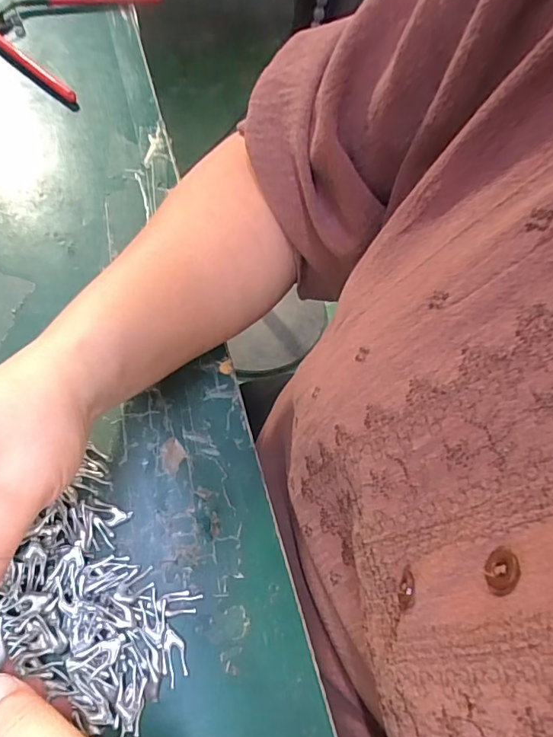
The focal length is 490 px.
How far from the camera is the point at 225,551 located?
0.248 meters

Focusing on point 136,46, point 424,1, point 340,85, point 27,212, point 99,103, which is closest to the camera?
point 424,1

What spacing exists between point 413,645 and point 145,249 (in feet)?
0.704

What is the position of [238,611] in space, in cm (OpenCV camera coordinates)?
(-2.0, 12.7, 23.3)

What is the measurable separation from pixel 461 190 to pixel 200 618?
21.7 centimetres

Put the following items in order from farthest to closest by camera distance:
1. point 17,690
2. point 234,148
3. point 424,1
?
point 234,148 > point 424,1 > point 17,690

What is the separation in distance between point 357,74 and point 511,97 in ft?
0.260

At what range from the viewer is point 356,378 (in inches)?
8.00

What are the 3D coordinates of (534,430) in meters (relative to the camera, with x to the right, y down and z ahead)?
(0.078, 0.022, 0.164)

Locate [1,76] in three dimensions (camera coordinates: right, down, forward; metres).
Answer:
(-0.221, -0.227, 0.396)

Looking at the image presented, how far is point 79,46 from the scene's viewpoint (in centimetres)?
43.8

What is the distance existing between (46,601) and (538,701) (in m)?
0.198

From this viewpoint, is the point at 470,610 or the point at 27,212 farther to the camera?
the point at 27,212

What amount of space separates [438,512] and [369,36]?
195 millimetres

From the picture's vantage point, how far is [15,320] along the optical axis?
0.962 feet

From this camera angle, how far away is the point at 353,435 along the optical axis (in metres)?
0.201

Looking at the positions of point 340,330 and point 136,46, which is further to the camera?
point 136,46

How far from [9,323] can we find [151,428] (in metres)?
0.116

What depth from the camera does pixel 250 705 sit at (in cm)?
21.2

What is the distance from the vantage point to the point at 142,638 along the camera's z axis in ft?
0.703

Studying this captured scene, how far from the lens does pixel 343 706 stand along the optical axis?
27.4 centimetres

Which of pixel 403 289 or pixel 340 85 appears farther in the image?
pixel 340 85

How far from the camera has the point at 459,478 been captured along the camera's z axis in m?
0.176
